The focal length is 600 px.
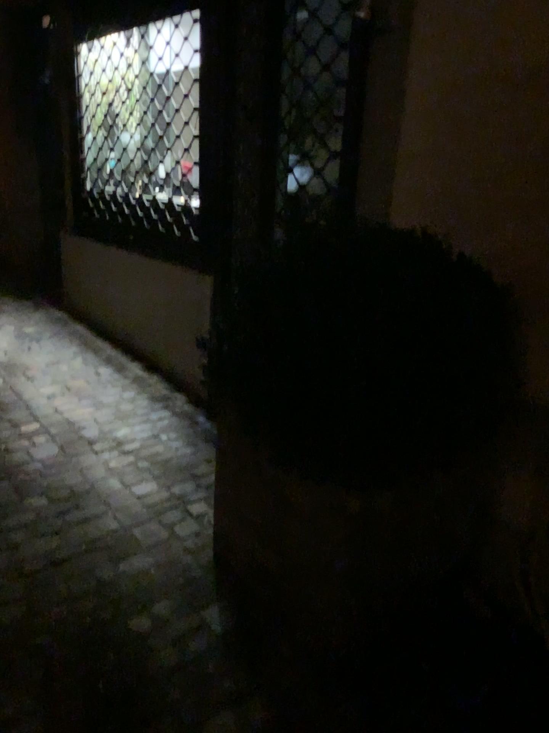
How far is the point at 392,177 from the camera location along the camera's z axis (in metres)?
2.03

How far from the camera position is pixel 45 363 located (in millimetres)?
3332

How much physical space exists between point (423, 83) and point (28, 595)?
1.95 metres

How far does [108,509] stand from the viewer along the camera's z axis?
2170 millimetres

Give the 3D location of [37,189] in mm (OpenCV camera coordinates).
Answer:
(-1663, -1192, 4246)

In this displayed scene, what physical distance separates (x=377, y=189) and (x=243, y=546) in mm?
1261

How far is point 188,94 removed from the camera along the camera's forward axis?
2.82 metres

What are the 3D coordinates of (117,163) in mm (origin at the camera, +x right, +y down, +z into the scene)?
(-926, -1156, 3576)

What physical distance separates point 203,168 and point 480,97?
56.6 inches

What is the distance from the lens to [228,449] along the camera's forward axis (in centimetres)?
170

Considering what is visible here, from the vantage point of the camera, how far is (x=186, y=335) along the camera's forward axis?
3170 millimetres

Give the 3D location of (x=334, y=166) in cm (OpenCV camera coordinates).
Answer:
(22, -69, 216)

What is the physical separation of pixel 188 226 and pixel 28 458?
1359 mm

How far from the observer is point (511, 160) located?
167 cm

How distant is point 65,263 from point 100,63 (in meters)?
1.45

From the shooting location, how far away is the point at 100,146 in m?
3.67

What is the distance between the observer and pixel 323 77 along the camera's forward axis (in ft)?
7.16

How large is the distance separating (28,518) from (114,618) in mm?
588
